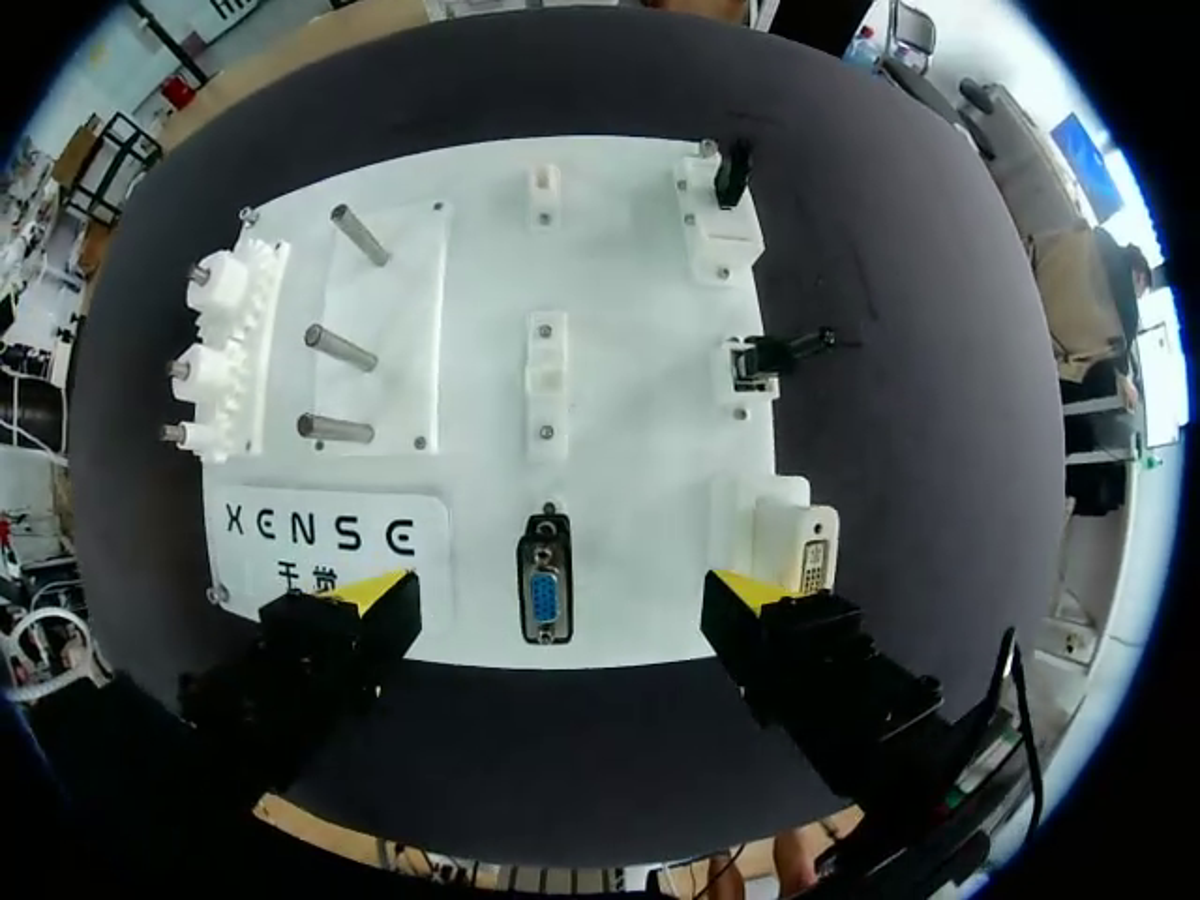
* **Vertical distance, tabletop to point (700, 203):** 1.1 inches
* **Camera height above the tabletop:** 6.4 inches
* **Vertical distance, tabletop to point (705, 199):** 1.1 inches
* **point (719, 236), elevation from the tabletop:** 1.1 inches
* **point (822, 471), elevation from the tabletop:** 0.0 inches
